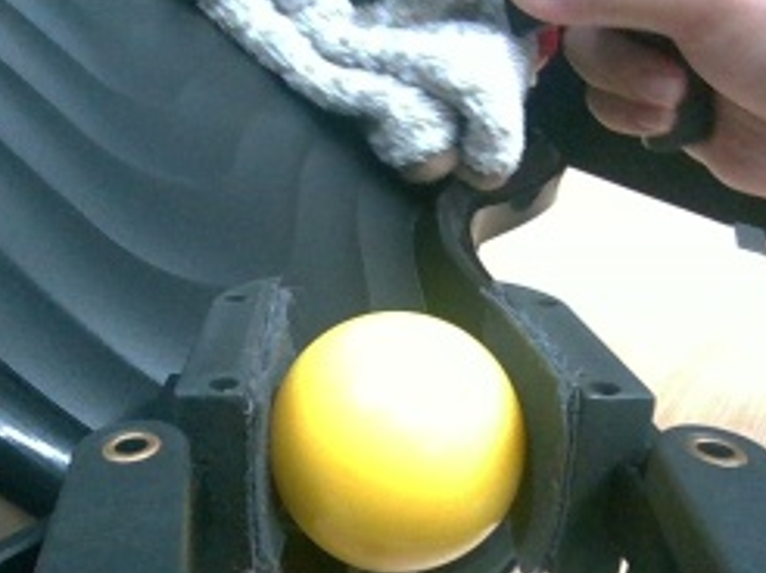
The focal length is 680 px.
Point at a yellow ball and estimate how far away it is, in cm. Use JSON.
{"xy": [400, 440], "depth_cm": 8.0}
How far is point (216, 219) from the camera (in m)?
0.16
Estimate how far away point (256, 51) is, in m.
0.21
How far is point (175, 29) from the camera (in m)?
0.20
